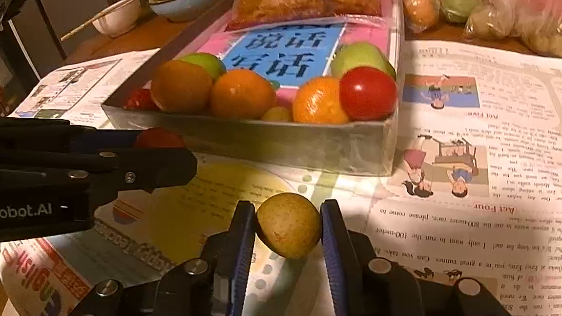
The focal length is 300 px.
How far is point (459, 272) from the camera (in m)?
0.113
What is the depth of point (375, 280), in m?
0.072
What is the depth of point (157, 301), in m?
0.060
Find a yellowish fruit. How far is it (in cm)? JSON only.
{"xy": [288, 223], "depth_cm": 10.4}
